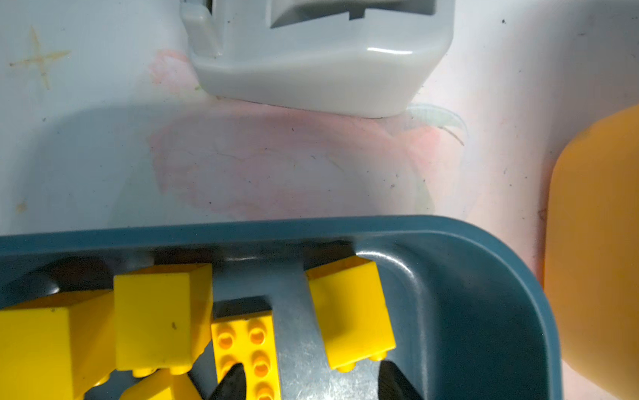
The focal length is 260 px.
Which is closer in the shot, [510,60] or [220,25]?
[220,25]

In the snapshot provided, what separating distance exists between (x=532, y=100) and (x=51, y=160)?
0.28 metres

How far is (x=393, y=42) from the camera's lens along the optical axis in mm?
105

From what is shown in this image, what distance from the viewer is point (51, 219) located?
132 millimetres

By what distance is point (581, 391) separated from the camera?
158 mm

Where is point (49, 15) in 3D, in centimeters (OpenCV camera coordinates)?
(-14.3, -9.1, 13.9)

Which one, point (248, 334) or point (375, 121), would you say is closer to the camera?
point (248, 334)

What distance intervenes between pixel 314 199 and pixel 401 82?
0.224ft

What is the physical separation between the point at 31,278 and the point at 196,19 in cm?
14.0

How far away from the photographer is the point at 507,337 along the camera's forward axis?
99mm

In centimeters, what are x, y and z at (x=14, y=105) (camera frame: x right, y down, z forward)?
(-16.0, -4.7, 13.4)

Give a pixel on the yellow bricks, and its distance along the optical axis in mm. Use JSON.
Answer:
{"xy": [161, 316], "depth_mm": 107}

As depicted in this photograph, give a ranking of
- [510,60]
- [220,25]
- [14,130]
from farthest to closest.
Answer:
[510,60], [14,130], [220,25]

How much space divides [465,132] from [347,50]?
0.10 meters

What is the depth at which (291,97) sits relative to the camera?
0.13m

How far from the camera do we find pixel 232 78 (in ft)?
0.41

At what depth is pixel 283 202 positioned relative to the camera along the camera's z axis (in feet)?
0.47

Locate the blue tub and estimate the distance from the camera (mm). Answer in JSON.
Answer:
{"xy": [469, 237], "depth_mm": 85}

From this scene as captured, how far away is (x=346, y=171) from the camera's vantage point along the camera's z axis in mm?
149
